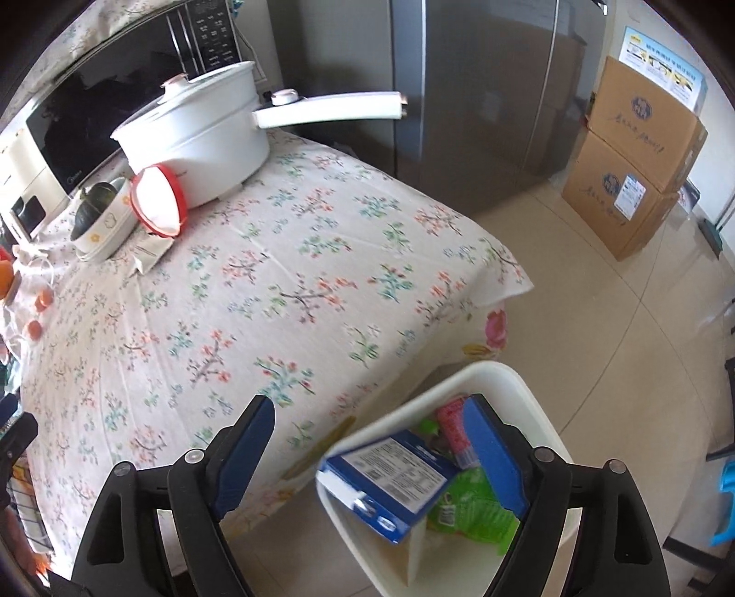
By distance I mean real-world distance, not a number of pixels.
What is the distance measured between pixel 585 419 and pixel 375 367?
21.58 inches

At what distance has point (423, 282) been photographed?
0.251 m

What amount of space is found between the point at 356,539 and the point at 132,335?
327mm

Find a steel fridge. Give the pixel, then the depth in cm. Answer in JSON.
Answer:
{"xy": [483, 92], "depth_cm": 35.2}

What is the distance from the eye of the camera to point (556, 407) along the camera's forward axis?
0.477m

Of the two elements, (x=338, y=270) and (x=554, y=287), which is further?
(x=554, y=287)

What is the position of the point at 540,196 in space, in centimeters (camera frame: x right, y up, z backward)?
(58.8, 43.6, -77.2)

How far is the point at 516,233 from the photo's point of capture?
68.8cm

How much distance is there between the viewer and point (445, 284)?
249mm

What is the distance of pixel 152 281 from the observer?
284 millimetres

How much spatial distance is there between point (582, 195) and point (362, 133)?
2.491 feet

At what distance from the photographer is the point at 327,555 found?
14.97 inches

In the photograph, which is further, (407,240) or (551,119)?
(551,119)

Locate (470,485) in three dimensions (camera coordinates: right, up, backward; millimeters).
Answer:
(116, -187, -273)

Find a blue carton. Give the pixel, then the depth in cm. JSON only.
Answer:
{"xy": [391, 478], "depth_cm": 21.9}

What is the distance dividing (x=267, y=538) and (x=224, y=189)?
600mm

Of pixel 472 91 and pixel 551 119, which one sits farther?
pixel 551 119

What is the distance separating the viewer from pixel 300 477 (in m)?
0.283

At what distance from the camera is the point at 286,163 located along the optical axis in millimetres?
375

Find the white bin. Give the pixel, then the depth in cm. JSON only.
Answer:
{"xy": [515, 381], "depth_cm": 25.3}
